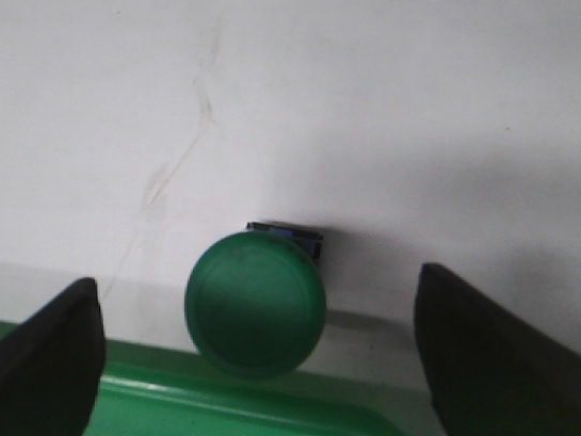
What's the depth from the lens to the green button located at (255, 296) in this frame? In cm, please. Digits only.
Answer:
14.2
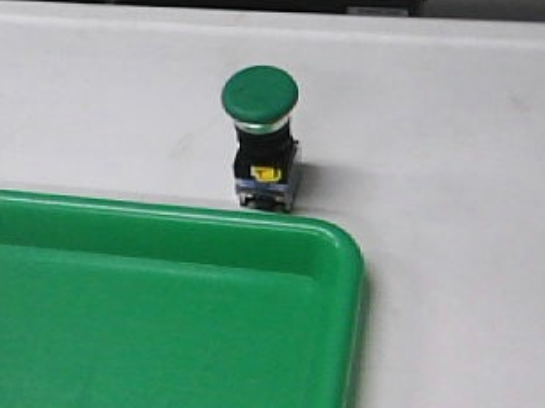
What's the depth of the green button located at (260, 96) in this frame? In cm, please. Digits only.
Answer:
42.7
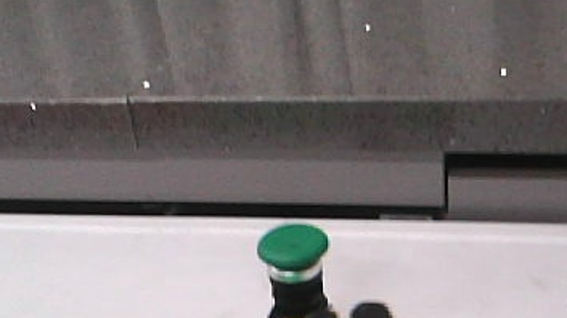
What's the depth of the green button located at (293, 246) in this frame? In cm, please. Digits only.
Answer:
41.4
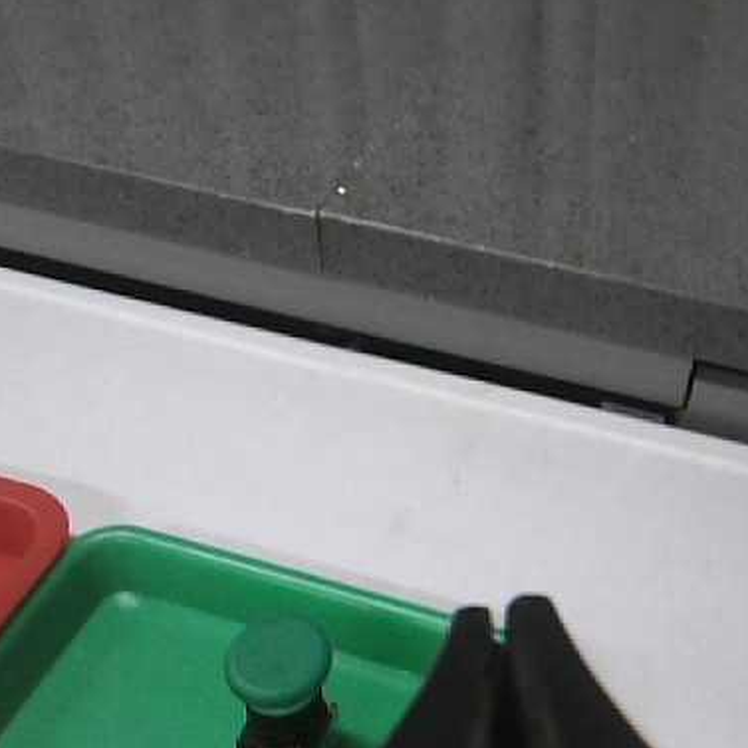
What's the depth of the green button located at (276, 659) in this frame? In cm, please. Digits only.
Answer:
35.9
